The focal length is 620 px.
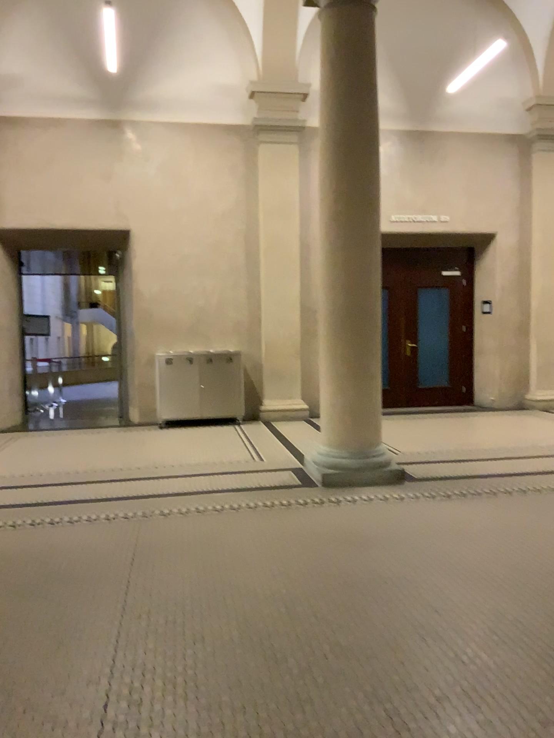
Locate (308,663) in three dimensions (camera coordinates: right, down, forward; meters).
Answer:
(0.13, 1.18, 2.39)

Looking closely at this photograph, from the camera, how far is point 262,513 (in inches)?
173

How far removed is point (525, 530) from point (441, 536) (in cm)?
57

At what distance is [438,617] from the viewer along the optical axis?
2.76 meters

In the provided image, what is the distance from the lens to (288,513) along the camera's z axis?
4.37 metres

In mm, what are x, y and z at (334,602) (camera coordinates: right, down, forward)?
(278, 1143, 2906)

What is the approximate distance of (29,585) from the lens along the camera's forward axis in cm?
317

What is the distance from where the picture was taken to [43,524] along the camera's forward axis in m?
4.20

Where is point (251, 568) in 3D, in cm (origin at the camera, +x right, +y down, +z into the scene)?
(-13, 113, 335)

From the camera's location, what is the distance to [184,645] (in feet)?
8.31

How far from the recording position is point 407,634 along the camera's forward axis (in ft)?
8.53

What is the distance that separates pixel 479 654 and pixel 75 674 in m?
1.57

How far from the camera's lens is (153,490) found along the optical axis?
16.3ft

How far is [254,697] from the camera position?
85.7 inches

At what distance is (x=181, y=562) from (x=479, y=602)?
158cm
